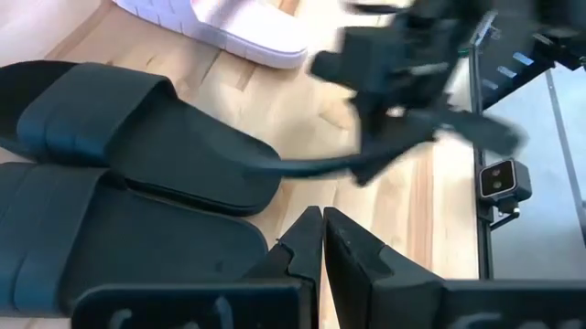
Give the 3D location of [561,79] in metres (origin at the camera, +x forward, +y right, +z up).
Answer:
(2.704, 2.453, 0.817)

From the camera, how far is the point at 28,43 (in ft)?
0.89

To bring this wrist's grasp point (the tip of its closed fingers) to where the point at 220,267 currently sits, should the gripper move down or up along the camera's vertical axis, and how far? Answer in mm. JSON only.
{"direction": "down", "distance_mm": 56}

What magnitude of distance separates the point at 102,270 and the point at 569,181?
2851mm

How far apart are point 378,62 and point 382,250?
0.15m

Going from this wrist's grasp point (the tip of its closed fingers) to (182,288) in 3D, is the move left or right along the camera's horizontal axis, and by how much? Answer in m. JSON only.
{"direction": "left", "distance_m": 0.023}

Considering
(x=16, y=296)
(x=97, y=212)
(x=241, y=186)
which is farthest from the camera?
(x=241, y=186)

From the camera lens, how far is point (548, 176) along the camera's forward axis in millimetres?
2059

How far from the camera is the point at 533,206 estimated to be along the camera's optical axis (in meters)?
1.87

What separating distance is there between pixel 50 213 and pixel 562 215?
2608mm

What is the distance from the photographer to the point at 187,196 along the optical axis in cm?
23.8

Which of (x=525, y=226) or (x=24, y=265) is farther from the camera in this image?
(x=525, y=226)

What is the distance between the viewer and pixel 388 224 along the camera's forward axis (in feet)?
1.05

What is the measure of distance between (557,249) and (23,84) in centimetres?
242.9

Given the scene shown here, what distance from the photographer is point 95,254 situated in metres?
0.20

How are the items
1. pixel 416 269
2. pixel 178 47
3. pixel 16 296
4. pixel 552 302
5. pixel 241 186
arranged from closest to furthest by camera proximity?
1. pixel 552 302
2. pixel 416 269
3. pixel 16 296
4. pixel 241 186
5. pixel 178 47

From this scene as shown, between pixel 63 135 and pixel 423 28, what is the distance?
0.27 meters

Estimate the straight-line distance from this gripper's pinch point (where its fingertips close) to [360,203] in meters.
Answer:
0.22

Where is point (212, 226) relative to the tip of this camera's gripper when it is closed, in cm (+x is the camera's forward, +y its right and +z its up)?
(12.4, -7.5, -2.7)

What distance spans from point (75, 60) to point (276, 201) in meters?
0.23

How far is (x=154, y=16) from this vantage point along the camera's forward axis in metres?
0.32

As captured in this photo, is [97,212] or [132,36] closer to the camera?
[97,212]

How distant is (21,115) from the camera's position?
21.3 centimetres

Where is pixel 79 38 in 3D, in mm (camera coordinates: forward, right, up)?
(290, -214, 128)

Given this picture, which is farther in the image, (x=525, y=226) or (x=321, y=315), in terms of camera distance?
(x=525, y=226)

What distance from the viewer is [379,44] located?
18.1 cm

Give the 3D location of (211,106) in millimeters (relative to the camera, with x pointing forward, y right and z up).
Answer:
(309, -88, 64)
